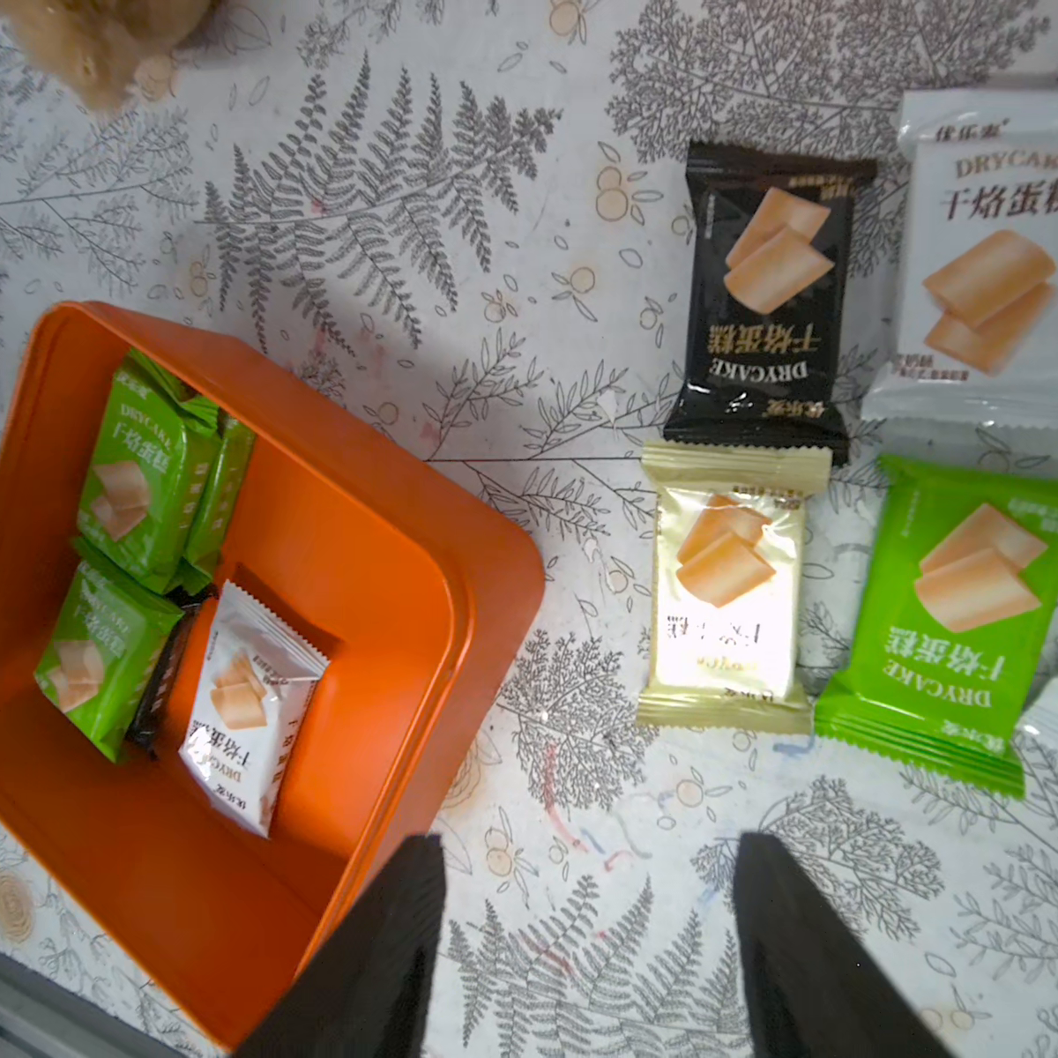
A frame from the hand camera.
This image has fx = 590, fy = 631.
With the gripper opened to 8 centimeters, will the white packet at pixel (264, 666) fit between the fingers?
yes
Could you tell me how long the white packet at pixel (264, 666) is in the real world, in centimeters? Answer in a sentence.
The object referred to as the white packet at pixel (264, 666) is roughly 8.0 centimeters long.
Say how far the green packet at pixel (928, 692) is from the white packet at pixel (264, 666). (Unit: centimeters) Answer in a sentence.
The Euclidean distance from the green packet at pixel (928, 692) to the white packet at pixel (264, 666) measures 23.0 centimeters.
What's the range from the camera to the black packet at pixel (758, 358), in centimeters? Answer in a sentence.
The camera's distance to the black packet at pixel (758, 358) comes out to 17.0 centimeters.
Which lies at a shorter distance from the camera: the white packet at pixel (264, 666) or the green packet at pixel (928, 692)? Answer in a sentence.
Of the white packet at pixel (264, 666) and the green packet at pixel (928, 692), the one in front from the camera's view is the green packet.
